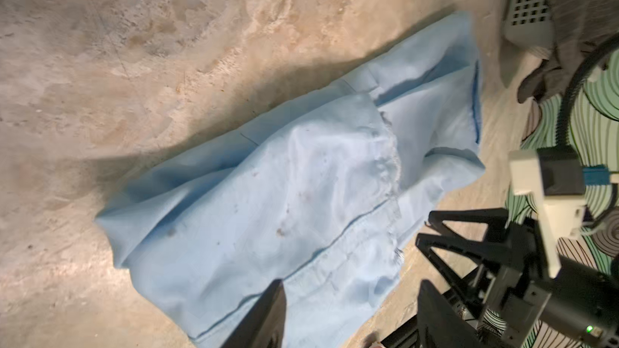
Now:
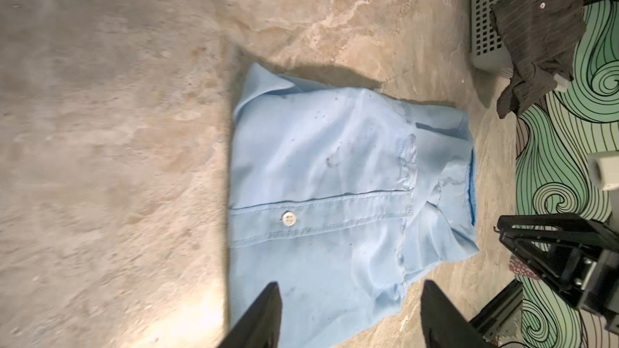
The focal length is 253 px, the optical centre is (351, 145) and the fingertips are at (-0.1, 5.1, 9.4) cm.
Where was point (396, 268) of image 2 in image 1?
[388, 268]
